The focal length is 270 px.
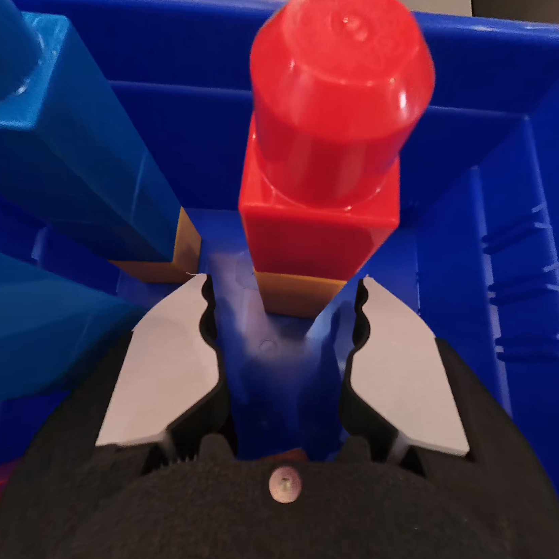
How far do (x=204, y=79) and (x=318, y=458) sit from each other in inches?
7.11

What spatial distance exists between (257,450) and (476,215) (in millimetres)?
161

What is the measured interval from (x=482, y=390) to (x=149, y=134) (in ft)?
0.524

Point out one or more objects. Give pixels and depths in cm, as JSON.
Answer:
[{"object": "blue bin", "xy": [543, 218], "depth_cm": 9.8}, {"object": "red block", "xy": [318, 197], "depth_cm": 5.2}, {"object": "orange block", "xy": [297, 294], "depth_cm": 10.9}]

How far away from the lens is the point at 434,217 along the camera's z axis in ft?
0.525

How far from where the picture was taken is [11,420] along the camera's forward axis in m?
0.104

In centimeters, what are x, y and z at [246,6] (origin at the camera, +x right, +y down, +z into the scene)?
(-1.0, -8.2, 8.9)

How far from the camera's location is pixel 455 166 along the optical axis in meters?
0.134

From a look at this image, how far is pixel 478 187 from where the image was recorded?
0.130 m

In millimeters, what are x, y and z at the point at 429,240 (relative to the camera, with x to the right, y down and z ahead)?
(90, -23, 163)

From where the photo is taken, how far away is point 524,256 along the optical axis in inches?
4.08

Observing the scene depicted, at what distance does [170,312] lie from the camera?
0.098m

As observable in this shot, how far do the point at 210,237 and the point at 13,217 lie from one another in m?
0.090

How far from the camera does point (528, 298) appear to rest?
10.0 cm

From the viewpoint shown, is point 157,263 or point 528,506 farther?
point 157,263

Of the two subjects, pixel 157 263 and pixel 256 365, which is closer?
pixel 157 263

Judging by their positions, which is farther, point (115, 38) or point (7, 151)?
point (115, 38)

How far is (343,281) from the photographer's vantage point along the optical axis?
3.43 inches
